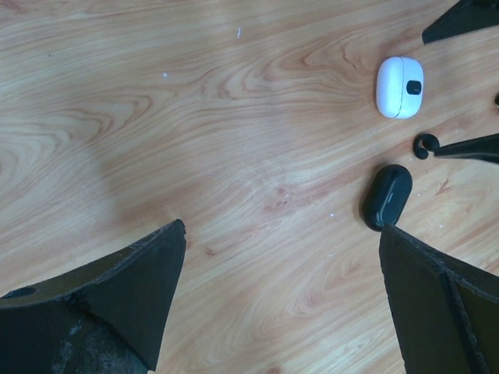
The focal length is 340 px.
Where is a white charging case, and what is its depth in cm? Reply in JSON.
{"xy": [401, 69], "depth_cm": 29.4}
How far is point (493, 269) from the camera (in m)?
0.434
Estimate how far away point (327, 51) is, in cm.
28.6
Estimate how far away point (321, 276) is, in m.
0.325
